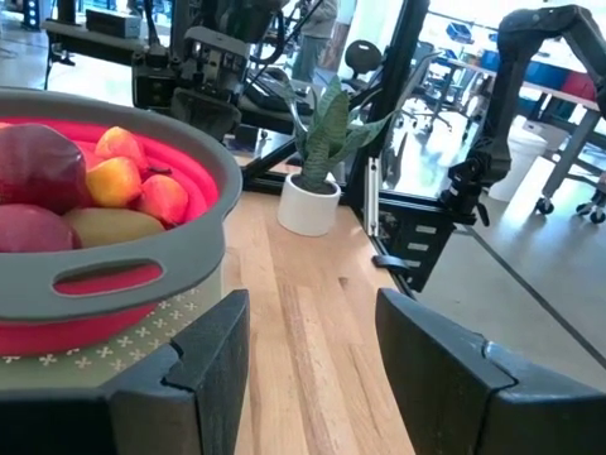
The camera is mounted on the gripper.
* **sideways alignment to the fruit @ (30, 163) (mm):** left by 121
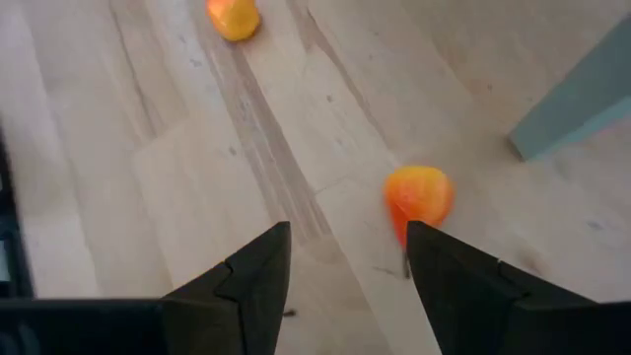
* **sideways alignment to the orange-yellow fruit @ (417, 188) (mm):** right by 31
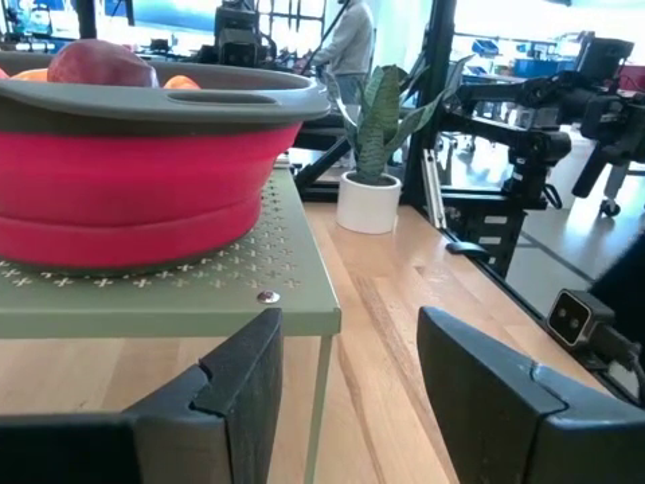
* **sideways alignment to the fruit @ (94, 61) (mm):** left by 103
